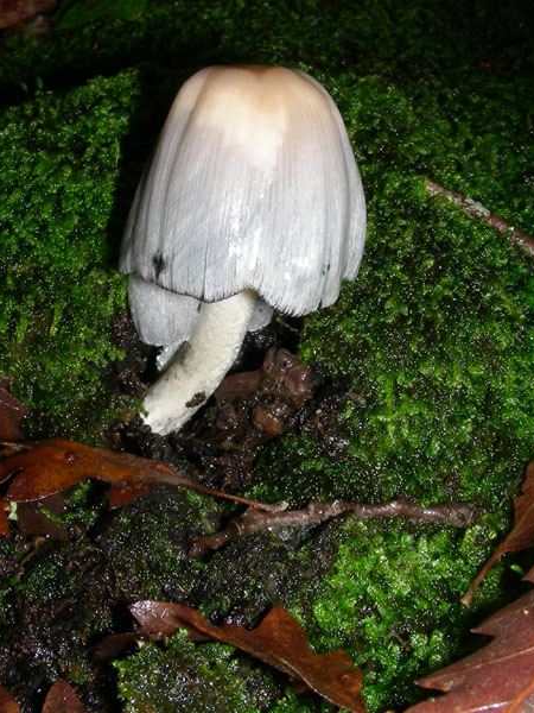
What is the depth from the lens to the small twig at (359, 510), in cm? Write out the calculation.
Opposite edges: (194, 537), (476, 507)
True size parallel to the image plane ≈ 7.4 cm
Size in the image = √((476 - 194)² + (537 - 507)²) = 284 px
Focal length ≈ 1040 px
Distance = focal length · true size / size in the image = 1040 · 7.4 / 284 = 27.1 cm
